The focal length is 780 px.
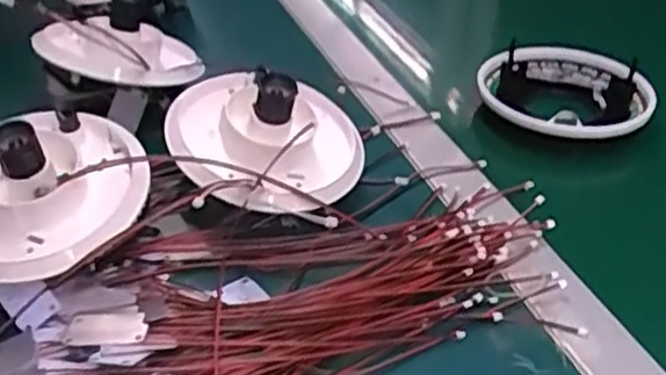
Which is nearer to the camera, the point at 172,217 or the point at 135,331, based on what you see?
the point at 135,331

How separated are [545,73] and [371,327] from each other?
1.047 ft

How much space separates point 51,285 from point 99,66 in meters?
0.198

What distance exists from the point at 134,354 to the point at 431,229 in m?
0.196

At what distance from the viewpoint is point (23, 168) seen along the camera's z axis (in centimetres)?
43.6

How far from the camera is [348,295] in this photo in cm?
42.5

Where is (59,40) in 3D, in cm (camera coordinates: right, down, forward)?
(-22.7, -12.2, 64.9)

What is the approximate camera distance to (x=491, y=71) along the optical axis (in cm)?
62.2

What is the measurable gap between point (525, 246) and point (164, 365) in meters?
0.229

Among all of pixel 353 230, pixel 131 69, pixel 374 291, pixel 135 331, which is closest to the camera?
pixel 135 331

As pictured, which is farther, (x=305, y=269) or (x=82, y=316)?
(x=305, y=269)

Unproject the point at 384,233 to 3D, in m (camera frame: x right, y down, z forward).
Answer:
(0.032, 0.028, 0.479)

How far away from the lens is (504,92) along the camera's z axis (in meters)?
0.624

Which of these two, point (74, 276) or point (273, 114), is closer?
point (74, 276)

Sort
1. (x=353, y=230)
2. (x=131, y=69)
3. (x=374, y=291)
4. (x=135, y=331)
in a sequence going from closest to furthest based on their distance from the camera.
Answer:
(x=135, y=331), (x=374, y=291), (x=353, y=230), (x=131, y=69)

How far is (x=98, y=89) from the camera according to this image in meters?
0.589

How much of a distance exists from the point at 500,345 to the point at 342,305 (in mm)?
86

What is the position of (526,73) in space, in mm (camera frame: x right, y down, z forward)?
(157, -92, 635)

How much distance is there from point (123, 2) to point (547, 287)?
1.250 feet

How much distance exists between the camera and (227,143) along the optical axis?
49.1 cm

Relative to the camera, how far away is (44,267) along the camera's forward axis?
16.14 inches

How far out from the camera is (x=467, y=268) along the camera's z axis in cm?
44.9

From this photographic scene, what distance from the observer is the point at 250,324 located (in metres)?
0.402
